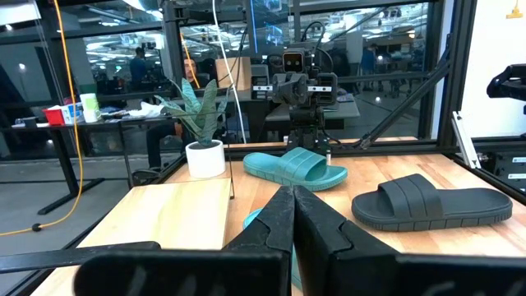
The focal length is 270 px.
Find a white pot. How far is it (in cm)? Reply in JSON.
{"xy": [205, 159], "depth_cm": 66.8}
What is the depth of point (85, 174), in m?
3.31
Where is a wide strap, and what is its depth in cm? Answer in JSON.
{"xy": [300, 159], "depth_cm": 60.0}
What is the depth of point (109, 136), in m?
3.55
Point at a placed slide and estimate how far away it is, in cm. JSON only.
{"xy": [408, 206], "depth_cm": 39.6}
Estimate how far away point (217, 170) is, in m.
0.69
